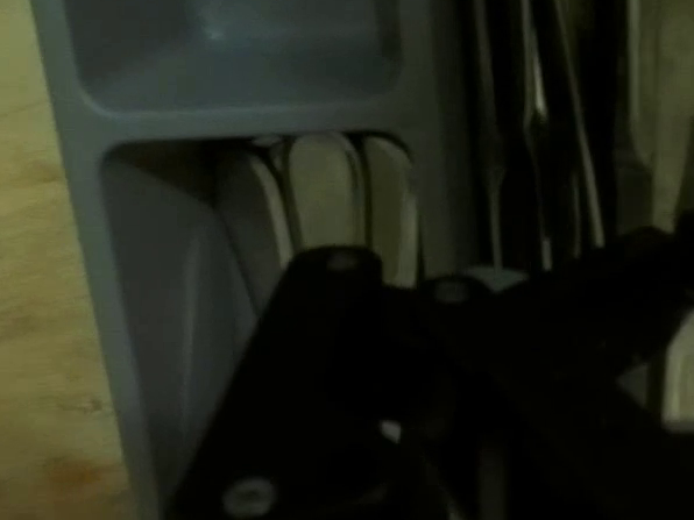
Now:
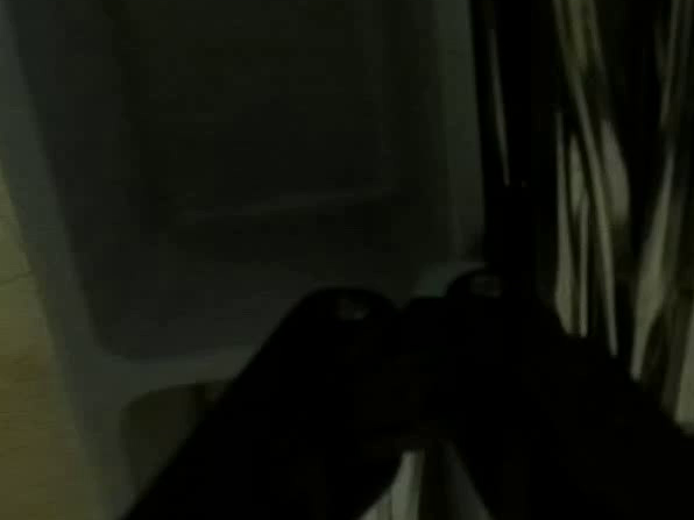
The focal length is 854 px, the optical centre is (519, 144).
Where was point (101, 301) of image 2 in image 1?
[92, 56]
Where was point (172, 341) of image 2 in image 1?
[149, 103]
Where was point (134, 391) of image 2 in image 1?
[109, 140]
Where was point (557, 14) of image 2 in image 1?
out of view
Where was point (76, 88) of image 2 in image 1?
out of view
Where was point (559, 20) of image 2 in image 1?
out of view
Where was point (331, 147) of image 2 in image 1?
out of view
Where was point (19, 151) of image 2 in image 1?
out of view
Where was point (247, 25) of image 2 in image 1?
out of view
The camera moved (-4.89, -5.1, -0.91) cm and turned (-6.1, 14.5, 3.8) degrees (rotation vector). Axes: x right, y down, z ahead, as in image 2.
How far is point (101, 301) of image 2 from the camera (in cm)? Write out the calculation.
Same point in image 1: (92, 56)
Lens distortion: small
Without the rotation = (92, 56) rotated by (6.1, -14.5, -3.8) degrees = (-246, -21)
Disparity in x = -246 − 101 = -347 px
Pixels from centre = -246 − 519 = -765 px
Depth = (focal length × move right − pixels from centre × move ahead) / disparity = (854 × (-4.89) − (-765) × (-0.91)) / (-347) = (-4176.06 − 696.15) / (-347) = -4872.21 / (-347) = 14.0 cm
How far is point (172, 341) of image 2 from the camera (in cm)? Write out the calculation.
Same point in image 1: (149, 103)
Lens distortion: small
Without the rotation = (149, 103) rotated by (6.1, -14.5, -3.8) degrees = (-158, 33)
Disparity in x = -158 − 172 = -330 px
Pixels from centre = -158 − 519 = -677 px
Depth = (focal length × move right − pixels from centre × move ahead) / disparity = (854 × (-4.89) − (-677) × (-0.91)) / (-330) = (-4176.06 − 616.07) / (-330) = -4792.13 / (-330) = 14.5 cm
